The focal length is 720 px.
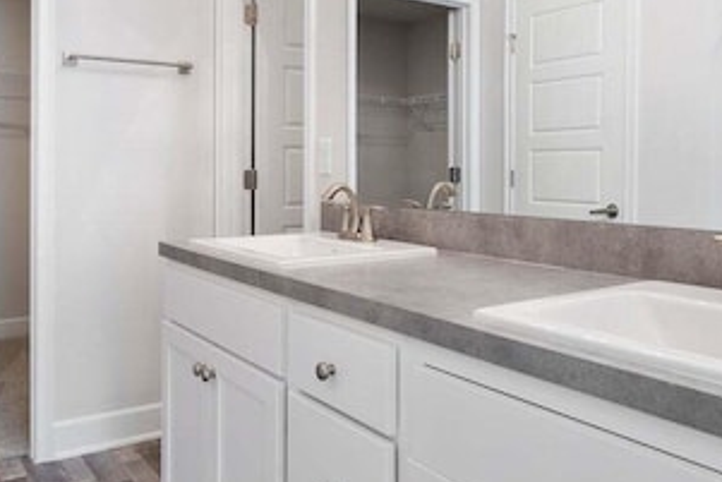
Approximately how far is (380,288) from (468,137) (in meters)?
0.66

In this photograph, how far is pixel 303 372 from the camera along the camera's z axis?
143 centimetres

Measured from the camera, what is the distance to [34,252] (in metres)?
2.74

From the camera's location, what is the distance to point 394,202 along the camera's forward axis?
2.14 metres

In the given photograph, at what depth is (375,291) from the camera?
130 centimetres

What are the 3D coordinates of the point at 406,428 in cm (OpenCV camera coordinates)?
(7, 29, 116)

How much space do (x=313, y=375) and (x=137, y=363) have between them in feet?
5.94

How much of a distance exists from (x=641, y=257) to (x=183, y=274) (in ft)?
3.82

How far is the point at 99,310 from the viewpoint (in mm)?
2890

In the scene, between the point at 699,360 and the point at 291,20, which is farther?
the point at 291,20

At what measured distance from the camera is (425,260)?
5.79 ft

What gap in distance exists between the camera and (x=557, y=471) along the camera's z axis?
0.90 metres

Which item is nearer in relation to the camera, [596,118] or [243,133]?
[596,118]

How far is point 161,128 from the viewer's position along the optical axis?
2955 millimetres

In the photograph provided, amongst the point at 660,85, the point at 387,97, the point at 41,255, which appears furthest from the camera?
the point at 41,255

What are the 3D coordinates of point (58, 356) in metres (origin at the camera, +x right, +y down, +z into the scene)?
(-1.14, 0.43, 2.83)

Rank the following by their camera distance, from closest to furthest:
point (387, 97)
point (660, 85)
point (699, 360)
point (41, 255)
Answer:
point (699, 360) → point (660, 85) → point (387, 97) → point (41, 255)

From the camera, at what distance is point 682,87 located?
1306mm

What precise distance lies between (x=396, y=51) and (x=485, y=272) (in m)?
0.81

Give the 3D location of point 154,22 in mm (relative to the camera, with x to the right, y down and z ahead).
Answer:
(-834, -891, 2896)

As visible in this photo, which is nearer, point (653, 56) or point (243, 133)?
point (653, 56)

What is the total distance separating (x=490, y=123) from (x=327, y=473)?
91cm

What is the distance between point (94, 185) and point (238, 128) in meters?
0.60
